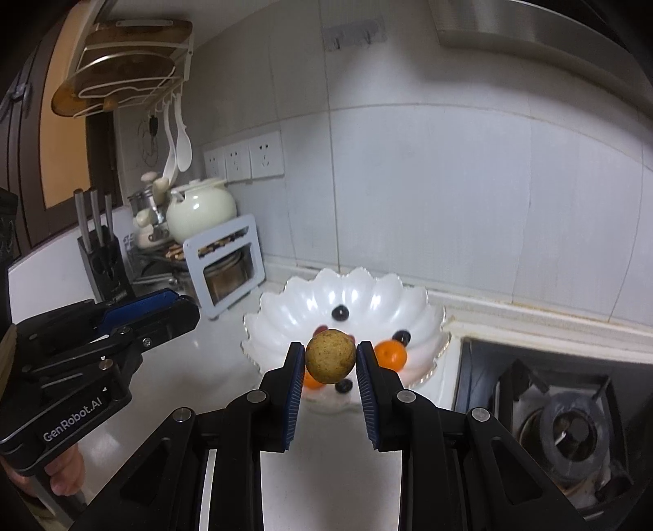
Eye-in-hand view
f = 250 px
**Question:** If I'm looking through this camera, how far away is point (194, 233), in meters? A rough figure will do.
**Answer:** 0.44 meters

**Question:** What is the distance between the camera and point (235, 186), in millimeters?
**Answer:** 537 millimeters

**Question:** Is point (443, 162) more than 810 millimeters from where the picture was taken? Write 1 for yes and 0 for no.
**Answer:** 0

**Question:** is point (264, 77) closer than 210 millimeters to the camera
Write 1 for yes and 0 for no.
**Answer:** 0

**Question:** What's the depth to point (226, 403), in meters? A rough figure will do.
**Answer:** 0.29 meters

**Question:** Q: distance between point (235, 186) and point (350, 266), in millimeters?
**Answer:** 330 millimeters

